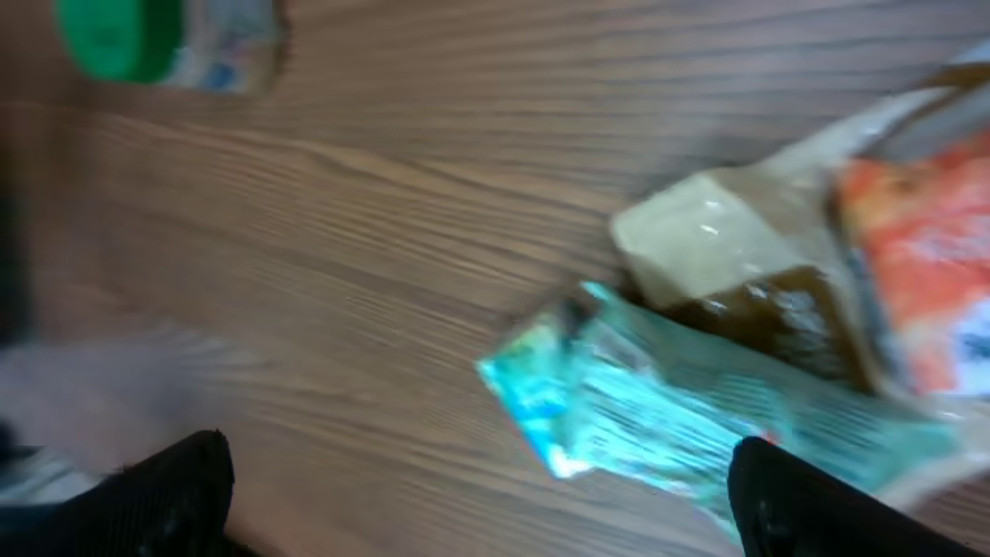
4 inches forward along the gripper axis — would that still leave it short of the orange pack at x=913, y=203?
No.
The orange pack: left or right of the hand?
Right.
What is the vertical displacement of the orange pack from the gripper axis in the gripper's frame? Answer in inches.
Up 1.2 inches.
